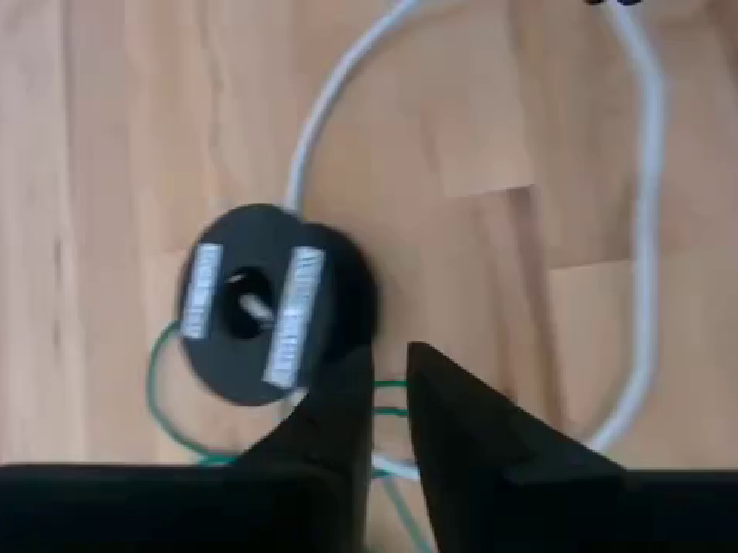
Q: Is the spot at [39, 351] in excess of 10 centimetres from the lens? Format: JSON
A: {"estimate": true}
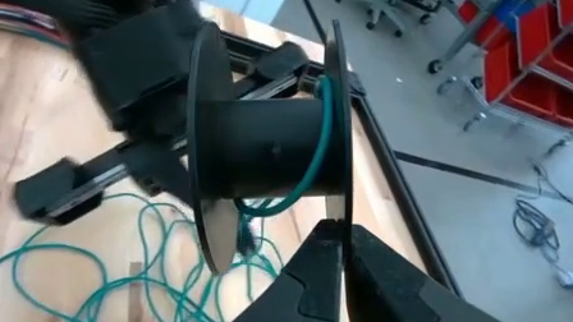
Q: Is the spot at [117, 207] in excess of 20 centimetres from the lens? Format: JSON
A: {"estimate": true}
